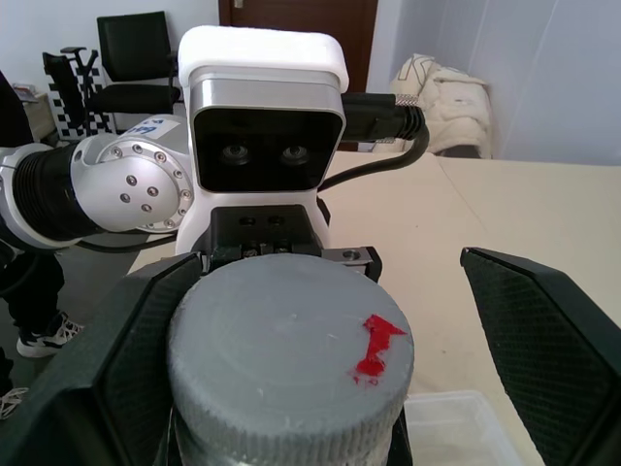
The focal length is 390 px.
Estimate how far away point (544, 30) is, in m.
0.897
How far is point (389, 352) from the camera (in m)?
0.068
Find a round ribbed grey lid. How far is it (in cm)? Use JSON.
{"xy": [291, 359], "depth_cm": 6.6}
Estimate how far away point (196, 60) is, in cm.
9.8
